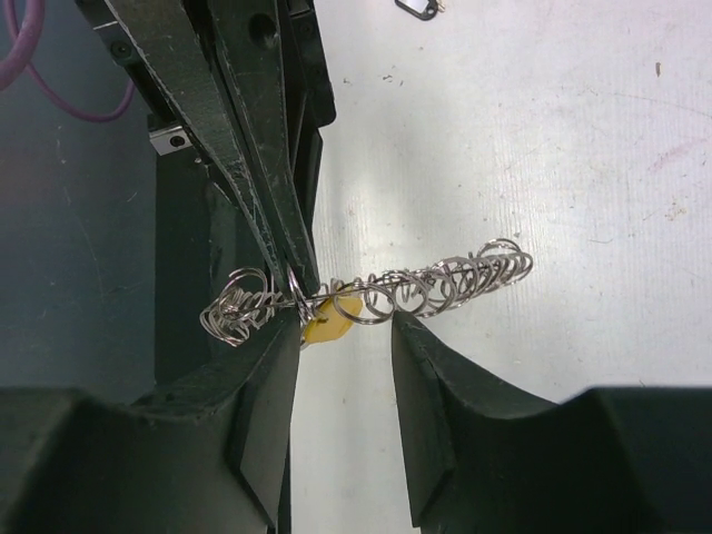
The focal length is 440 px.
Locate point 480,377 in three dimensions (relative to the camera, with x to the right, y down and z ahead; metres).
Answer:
(0.025, 0.022, 0.087)

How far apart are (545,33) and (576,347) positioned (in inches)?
11.27

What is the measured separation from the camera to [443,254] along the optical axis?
1.341 ft

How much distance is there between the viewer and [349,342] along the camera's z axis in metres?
0.42

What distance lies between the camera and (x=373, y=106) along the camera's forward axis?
17.20 inches

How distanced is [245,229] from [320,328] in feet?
1.03

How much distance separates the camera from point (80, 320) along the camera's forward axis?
507 millimetres

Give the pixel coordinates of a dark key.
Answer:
[421,7]

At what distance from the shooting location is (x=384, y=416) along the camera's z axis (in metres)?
0.41

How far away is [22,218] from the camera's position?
54.1 centimetres

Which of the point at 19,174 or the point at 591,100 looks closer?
the point at 591,100

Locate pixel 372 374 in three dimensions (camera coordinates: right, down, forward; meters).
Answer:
(0.018, 0.103, 0.417)

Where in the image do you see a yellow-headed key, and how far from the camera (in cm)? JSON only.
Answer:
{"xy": [330, 319], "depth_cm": 17.0}

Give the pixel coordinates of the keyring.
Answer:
(456, 280)

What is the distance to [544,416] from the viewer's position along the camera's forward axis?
4.1 cm

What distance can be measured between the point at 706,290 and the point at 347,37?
15.84 inches

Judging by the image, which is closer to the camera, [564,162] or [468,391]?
[468,391]

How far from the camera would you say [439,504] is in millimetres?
79

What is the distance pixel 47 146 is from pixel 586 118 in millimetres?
609
